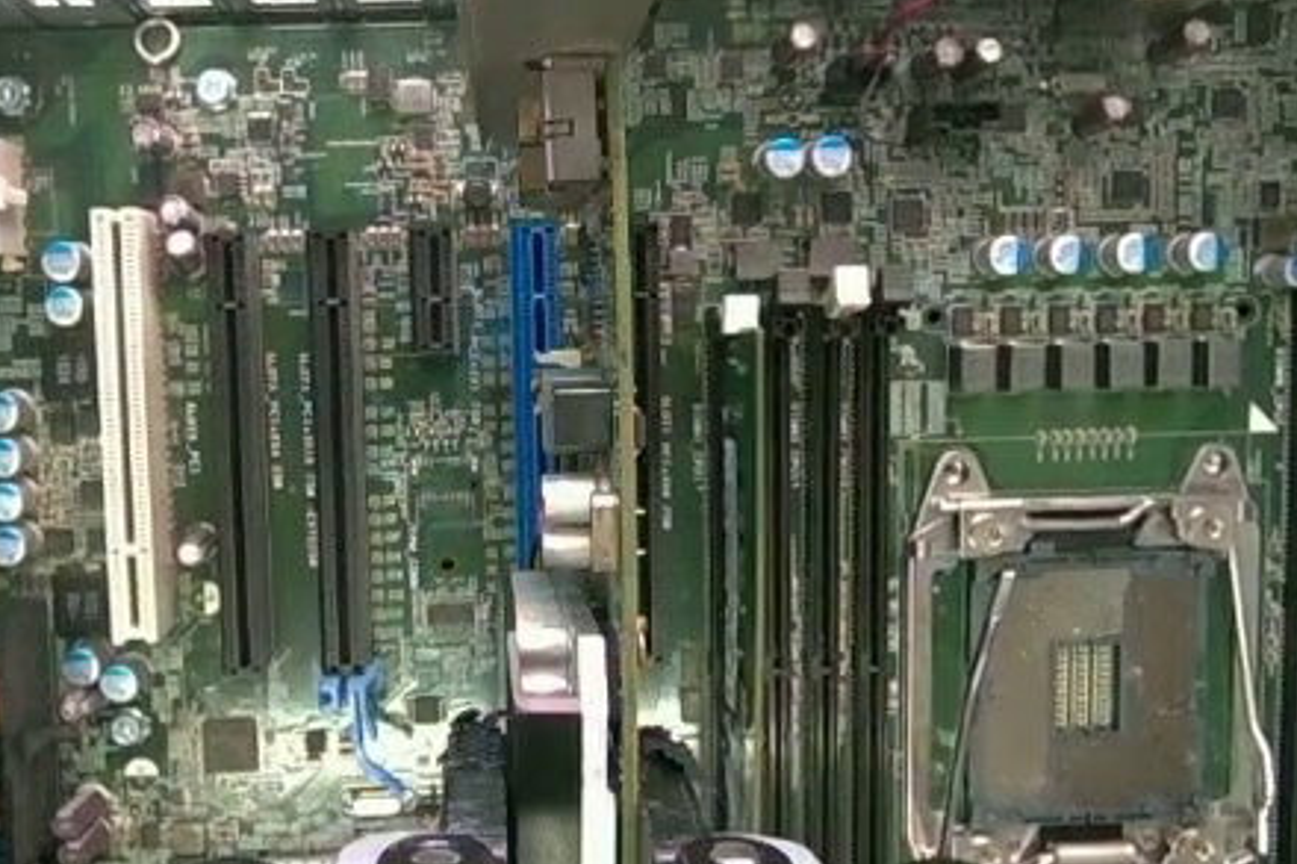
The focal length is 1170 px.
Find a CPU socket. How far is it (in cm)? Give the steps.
Pixel: (1086, 738)
Endpoints: (908, 667), (1256, 662)
Size in pixels = √((1256 − 908)² + (667 − 662)²) = 348 px
Real size ≈ 7.3 cm
Distance = focal length × real size ÷ size in pixels = 1170 × 7.3 ÷ 348 = 24.5 cm
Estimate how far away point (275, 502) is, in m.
0.242
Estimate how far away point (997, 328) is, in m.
0.241
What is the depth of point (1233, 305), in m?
0.241
